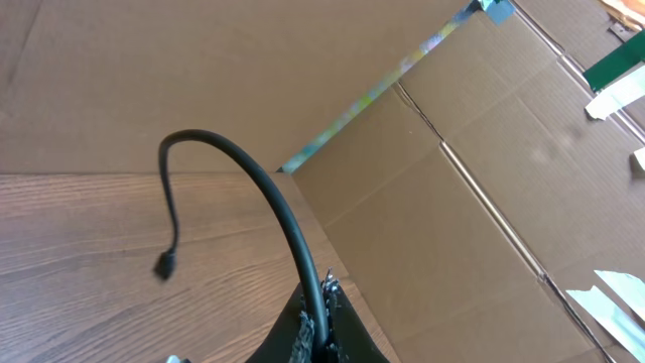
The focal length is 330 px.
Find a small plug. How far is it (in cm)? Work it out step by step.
Pixel: (164, 267)
Edges: (160, 277), (172, 251)
Apparent size = √((172 - 160)² + (277 - 251)²) = 29 px
True size ≈ 5.3 cm
Depth = focal length · true size / apparent size = 330 · 5.3 / 29 = 60.3 cm
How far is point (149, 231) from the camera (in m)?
0.603
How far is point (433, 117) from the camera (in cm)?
85.8
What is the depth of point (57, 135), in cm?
48.7
